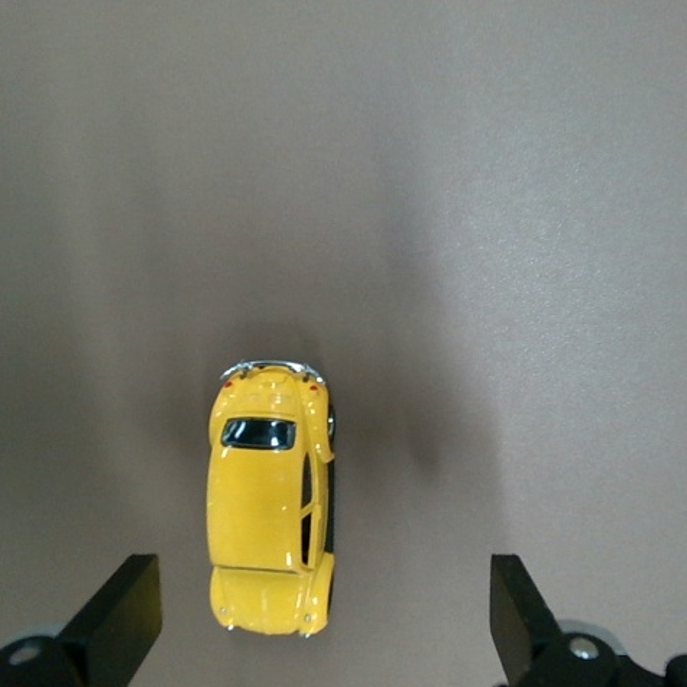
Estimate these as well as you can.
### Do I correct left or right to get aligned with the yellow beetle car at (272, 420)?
left

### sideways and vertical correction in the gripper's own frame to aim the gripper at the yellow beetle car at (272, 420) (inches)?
left: 0.8 inches, up: 1.4 inches

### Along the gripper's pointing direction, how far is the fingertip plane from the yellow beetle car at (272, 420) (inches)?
1.5 inches

